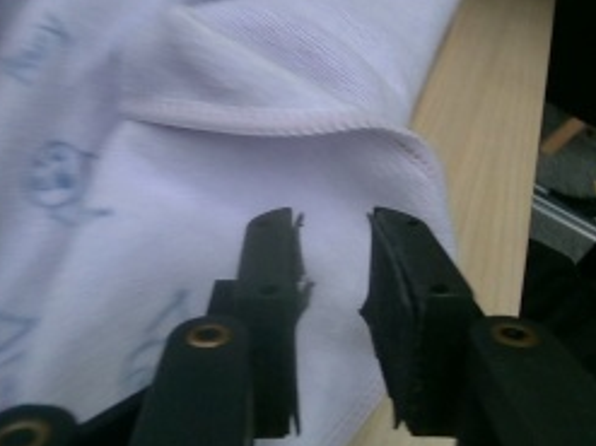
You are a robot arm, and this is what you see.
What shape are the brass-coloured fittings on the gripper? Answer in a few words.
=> Round, like rings
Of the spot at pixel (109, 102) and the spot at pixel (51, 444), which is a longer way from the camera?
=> the spot at pixel (109, 102)
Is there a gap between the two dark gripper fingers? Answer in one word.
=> Yes
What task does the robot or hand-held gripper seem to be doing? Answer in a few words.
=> Handling or folding a cloth
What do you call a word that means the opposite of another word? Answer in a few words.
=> An antonym
